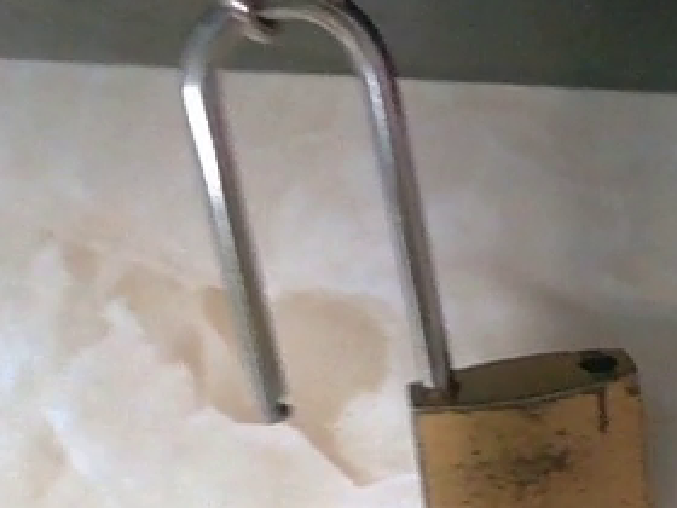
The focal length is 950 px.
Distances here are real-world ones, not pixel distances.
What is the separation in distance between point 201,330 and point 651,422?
8.2 cm

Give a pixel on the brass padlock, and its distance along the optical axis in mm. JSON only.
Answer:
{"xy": [528, 465], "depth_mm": 119}

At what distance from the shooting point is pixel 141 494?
0.590 ft

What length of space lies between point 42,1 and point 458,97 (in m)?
0.066

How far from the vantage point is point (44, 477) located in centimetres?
19.2

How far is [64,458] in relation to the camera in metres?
0.190

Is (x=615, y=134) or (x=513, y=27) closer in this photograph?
(x=513, y=27)

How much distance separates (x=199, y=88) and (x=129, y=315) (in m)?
0.085

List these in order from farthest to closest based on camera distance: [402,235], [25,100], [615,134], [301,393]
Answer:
[25,100], [301,393], [615,134], [402,235]

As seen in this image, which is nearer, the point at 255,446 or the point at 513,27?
the point at 513,27

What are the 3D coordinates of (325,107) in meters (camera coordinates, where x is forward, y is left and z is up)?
(0.169, 0.002, 0.026)

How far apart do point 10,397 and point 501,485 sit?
0.382ft

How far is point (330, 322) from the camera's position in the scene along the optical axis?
0.164 metres

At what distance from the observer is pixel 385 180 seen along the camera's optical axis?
0.375 ft

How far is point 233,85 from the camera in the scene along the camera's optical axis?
180mm

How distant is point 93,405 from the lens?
18.8cm

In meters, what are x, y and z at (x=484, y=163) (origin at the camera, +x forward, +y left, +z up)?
(0.152, -0.024, 0.015)

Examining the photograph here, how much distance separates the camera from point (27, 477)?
195mm
